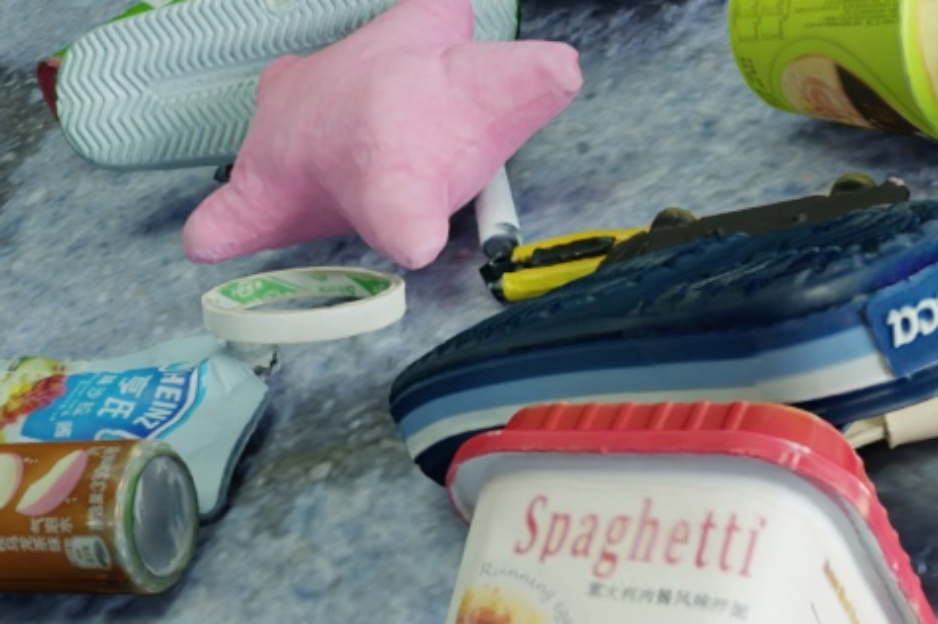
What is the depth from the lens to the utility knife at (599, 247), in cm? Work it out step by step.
Edges: (488, 289), (824, 196)
True span across the view ~ 13.9 cm
Apparent span = sqrt((824 - 488)**2 + (289 - 196)**2) = 349 px
Focal length ~ 1810 px
Distance = focal length * true span / apparent span = 1810 * 13.9 / 349 = 72.1 cm
